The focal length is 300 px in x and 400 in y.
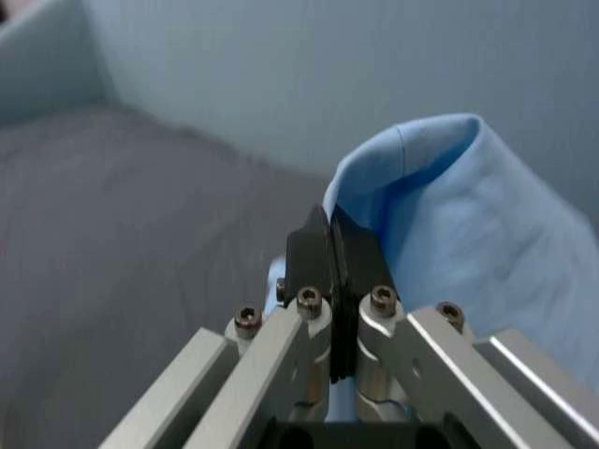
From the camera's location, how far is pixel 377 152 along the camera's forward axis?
139 mm

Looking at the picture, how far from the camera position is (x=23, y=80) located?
95.2 centimetres

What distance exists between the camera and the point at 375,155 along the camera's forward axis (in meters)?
0.139

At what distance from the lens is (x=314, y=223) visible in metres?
0.132

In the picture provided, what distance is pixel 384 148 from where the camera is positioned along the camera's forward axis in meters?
0.140

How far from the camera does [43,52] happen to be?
0.987 m

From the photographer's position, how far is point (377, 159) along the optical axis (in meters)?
0.140

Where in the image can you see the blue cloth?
(449,215)

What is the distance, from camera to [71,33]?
1.045m
